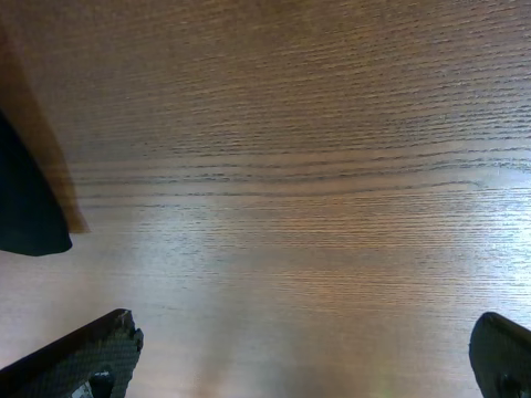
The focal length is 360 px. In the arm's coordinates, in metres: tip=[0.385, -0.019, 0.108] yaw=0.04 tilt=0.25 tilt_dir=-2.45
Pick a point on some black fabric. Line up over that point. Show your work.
Black fabric: at (9, 217)
Going straight down, the gripper lands at: (349, 145)
Offset right in the image ≈ -0.239 m
Offset up in the image ≈ -0.071 m
Image right, in the arm's axes = (cos(yaw), sin(yaw)) = (cos(0.04), sin(0.04)) = (0.999, 0.040)
Image up, in the arm's axes = (-sin(yaw), cos(yaw)) = (-0.040, 0.999)
Move = offset right × image right + offset up × image up = -0.239 × (0.999, 0.040) + (-0.071) × (-0.040, 0.999) = (-0.236, -0.080) m
New position = tip + move = (0.385, -0.019) + (-0.236, -0.080) = (0.149, -0.099) m
Length of the move = √((-0.236)² + (-0.080)²) = 0.249 m
Lined up before the move (within 0.02 m)? 0.249 ≥ 0.02, so no
